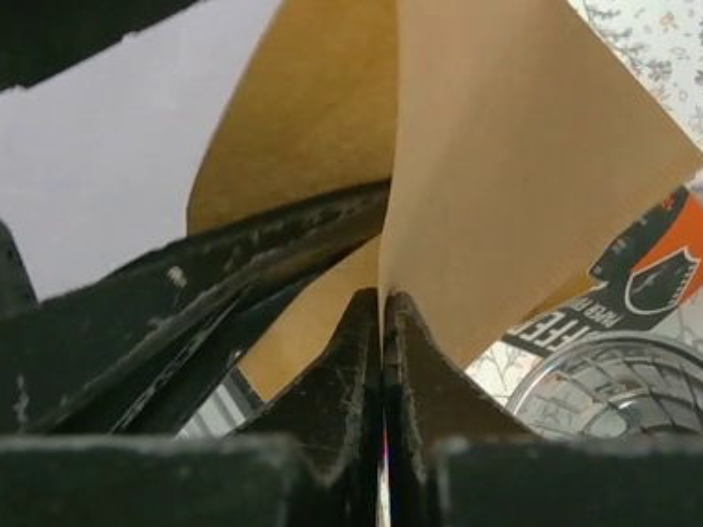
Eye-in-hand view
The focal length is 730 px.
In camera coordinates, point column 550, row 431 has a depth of 288 millimeters.
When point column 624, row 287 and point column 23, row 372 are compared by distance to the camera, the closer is point column 23, row 372.
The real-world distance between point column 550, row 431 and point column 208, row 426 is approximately 512 millimeters.
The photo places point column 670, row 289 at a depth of 434 millimeters.
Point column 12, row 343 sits 92 millimeters from the camera.
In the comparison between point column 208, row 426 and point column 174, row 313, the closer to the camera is point column 174, row 313.
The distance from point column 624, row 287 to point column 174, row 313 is 348 millimeters.
